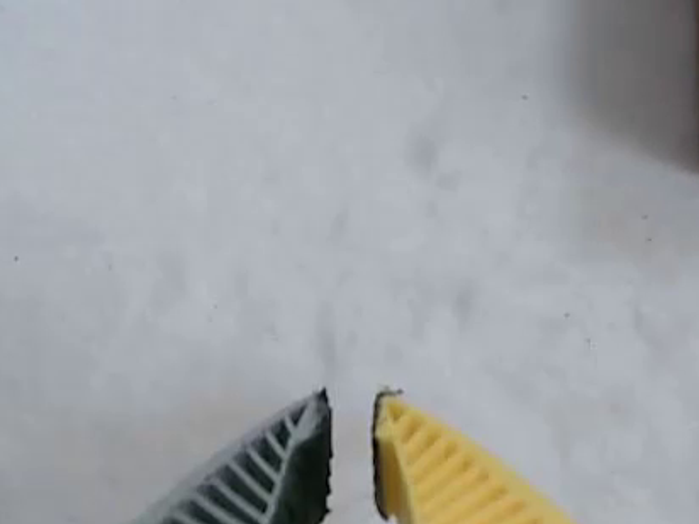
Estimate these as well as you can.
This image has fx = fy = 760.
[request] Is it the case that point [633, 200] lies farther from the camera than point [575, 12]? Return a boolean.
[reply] false
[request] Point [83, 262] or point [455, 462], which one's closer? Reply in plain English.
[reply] That would be point [455, 462].
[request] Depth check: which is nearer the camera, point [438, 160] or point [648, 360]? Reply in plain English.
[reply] The closer one is point [648, 360].
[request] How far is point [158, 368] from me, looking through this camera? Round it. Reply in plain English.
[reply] 19cm from the camera.
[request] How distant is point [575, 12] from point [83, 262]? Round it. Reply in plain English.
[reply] It's about 16cm.
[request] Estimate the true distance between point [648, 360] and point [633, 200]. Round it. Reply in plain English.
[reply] It's about 5cm.
